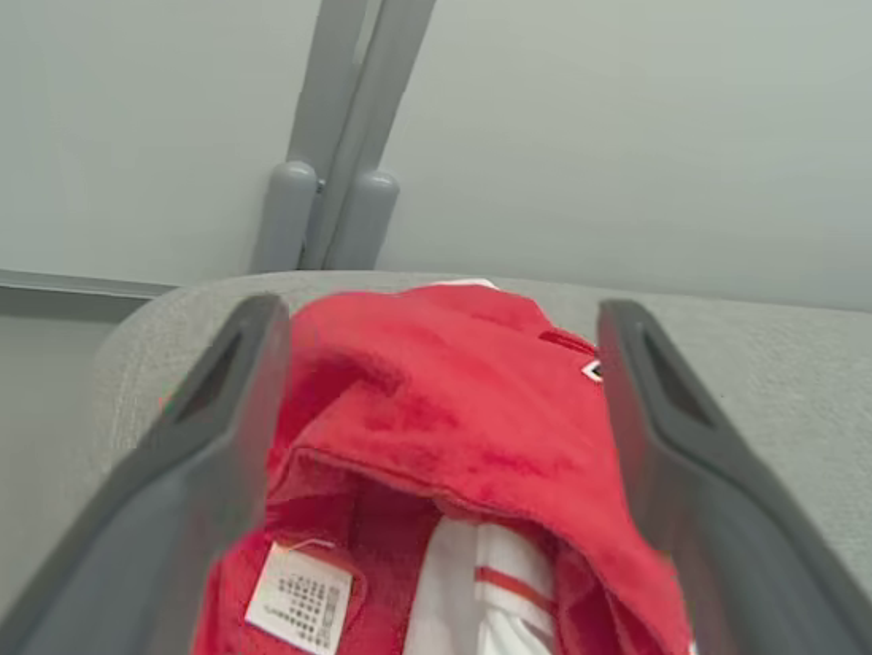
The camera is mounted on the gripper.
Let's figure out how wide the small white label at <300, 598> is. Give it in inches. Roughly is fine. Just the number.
1
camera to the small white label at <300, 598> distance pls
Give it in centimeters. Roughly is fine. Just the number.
21
